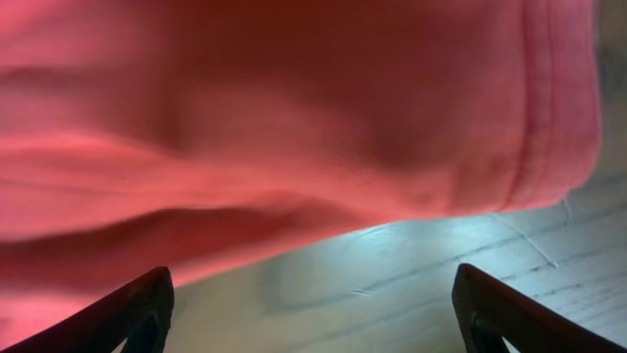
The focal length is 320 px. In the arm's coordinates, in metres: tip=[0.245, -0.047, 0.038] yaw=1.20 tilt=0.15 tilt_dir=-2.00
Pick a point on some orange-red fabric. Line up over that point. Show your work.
Orange-red fabric: pixel (406, 109)
Spot straight below the gripper: (327, 210)
Gap right in the picture ~ 0.027 m
Gap up in the picture ~ 0.046 m
Picture right, in the arm's axes = (cos(yaw), sin(yaw)) = (cos(1.20), sin(1.20)) = (0.362, 0.932)
Picture up, in the arm's axes = (-sin(yaw), cos(yaw)) = (-0.932, 0.362)
Move = gap right * picture right + gap up * picture up = 0.027 * (0.362, 0.932) + 0.046 * (-0.932, 0.362) = (-0.033, 0.042) m
Target = tip + move = (0.245, -0.047) + (-0.033, 0.042) = (0.212, -0.005) m
Length of the move = sqrt((-0.033)**2 + 0.042**2) = 0.053 m
Lined up before moving (within 0.02 m)? 0.053 >= 0.02, so no
